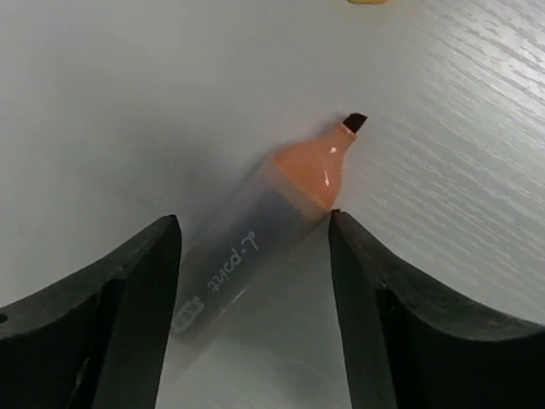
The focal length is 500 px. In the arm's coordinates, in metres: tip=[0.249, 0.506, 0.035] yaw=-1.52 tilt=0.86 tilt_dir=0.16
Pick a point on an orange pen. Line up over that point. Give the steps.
Orange pen: at (293, 189)
Where the gripper would land: (255, 225)
Error right in the picture ~ 0.013 m
Error up in the picture ~ 0.011 m
Picture right, in the arm's axes = (cos(yaw), sin(yaw)) = (cos(-1.52), sin(-1.52)) = (0.051, -0.999)
Picture up, in the arm's axes = (-sin(yaw), cos(yaw)) = (0.999, 0.051)
Move = error right * picture right + error up * picture up = 0.013 * (0.051, -0.999) + 0.011 * (0.999, 0.051) = (0.012, -0.012) m
Goal = tip + move = (0.249, 0.506) + (0.012, -0.012) = (0.261, 0.494) m
Length of the move = sqrt(0.012**2 + (-0.012)**2) = 0.017 m
Lined up to begin with (within 0.02 m)? 0.017 < 0.02, so yes
